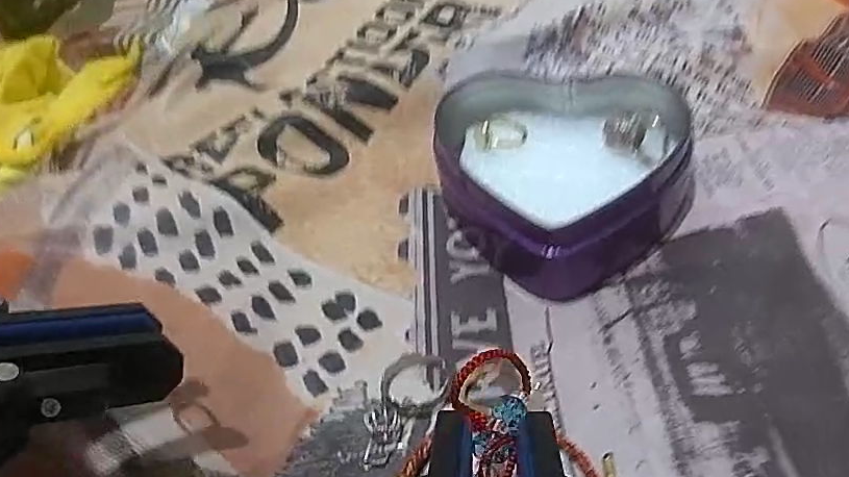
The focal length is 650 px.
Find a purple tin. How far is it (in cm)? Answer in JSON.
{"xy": [568, 260], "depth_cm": 20.7}
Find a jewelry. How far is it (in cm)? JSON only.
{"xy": [499, 133], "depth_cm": 25.2}
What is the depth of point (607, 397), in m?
0.185
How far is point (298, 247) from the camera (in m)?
0.242
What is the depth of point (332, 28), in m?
0.335
